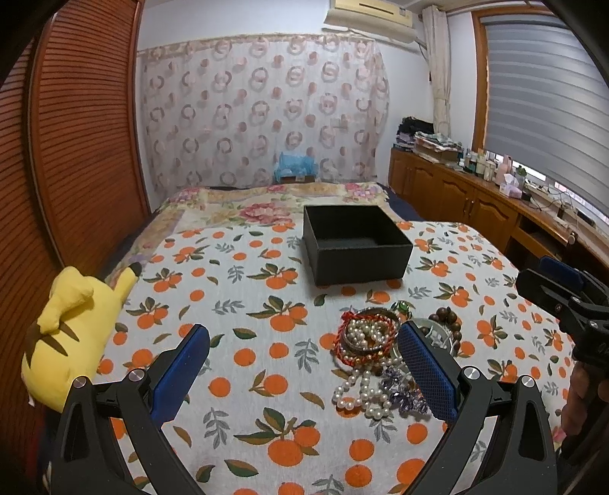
Which is nearer in depth, the orange-print white bedspread @ (236, 305) or pixel (276, 243)?
=> the orange-print white bedspread @ (236, 305)
Can you tell me whether pixel (456, 257) or pixel (308, 104) is closer to the camera?
=> pixel (456, 257)
Check whether the distance from the camera to pixel (272, 189) is below 3 metres. (Y/N)
=> Y
What distance separates pixel (379, 144) from the camera? No need to be exact.
=> 2.1 metres
is pixel (453, 112) further away than 0.8 metres from cam
(Y/N)
=> Y
distance the orange-print white bedspread @ (236, 305) and pixel (379, 144)
No need to be exact.
=> 2.3 metres
If I'm looking through this camera, how far away is pixel (200, 111)? No need to be exact.
=> 1.6 metres
